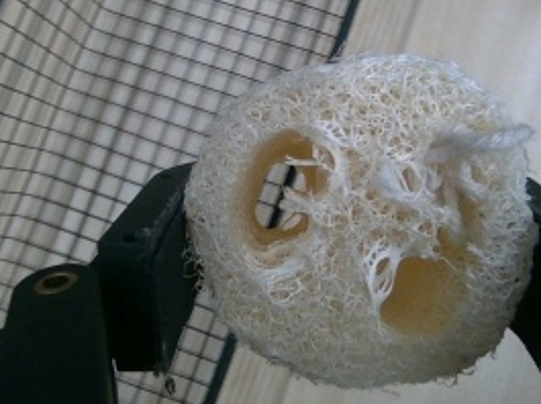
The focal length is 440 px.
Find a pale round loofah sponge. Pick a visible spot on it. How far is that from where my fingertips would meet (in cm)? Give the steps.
Where the fingertips would meet: at (335, 194), depth ~ 11.4 cm
Pale round loofah sponge: at (368, 292), depth ~ 7.3 cm
Ahead = object depth - fingertip depth = 7.3 - 11.4 = -4.1 cm
Right of the fingertips ~ 0.2 cm
Down from the fingertips ~ 1.4 cm
Total distance = sqrt(ahead**2 + right**2 + down**2) = sqrt((-4.1)**2 + 0.2**2 + 1.4**2) = 4.3 cm
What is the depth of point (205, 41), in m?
0.262
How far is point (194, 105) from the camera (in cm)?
25.8
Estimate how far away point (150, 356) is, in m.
0.071
